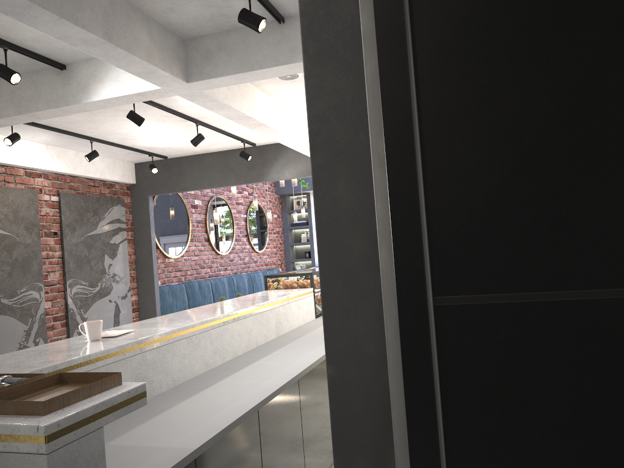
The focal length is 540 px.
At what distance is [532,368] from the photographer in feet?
3.06

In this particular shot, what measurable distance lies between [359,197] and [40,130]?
5.65 m

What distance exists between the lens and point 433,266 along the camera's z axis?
0.98 metres

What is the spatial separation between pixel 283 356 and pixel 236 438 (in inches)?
42.8

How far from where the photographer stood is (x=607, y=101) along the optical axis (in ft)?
2.94

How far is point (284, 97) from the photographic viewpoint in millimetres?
5201

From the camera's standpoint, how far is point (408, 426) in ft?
3.22

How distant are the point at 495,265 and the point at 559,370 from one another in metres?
0.20

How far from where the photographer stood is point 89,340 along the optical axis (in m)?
2.65

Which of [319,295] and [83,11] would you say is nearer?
[83,11]

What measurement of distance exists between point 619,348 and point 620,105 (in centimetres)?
40

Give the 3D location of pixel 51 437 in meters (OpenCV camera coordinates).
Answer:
(-0.62, 0.47, 1.29)

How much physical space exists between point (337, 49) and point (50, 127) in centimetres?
536

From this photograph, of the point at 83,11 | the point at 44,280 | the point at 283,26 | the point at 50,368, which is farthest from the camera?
the point at 44,280

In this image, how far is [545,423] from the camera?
3.05 feet

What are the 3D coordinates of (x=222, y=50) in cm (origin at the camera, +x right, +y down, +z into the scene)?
(-59, -124, 357)

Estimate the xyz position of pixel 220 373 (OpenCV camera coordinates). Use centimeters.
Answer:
(-52, 77, 309)

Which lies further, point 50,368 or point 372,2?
point 50,368

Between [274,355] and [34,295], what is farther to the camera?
[34,295]

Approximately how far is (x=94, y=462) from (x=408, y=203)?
1080 mm

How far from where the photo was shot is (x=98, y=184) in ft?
24.1

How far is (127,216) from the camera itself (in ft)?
25.9

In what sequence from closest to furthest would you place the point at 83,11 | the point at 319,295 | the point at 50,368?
the point at 50,368
the point at 83,11
the point at 319,295
